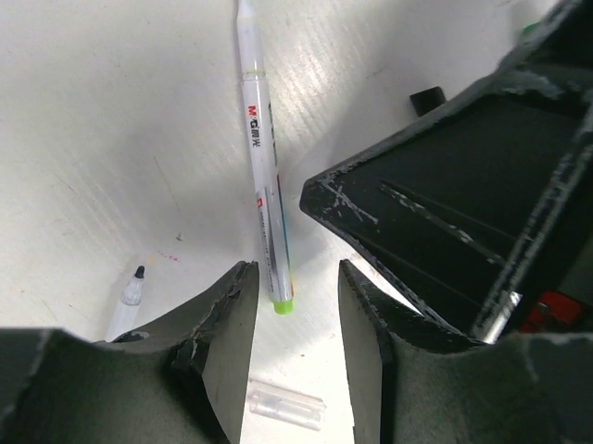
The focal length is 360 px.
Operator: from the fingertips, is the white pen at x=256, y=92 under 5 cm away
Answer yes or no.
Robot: No
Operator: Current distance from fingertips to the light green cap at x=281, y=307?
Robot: The distance separating the light green cap at x=281, y=307 from the fingertips is 31 mm.
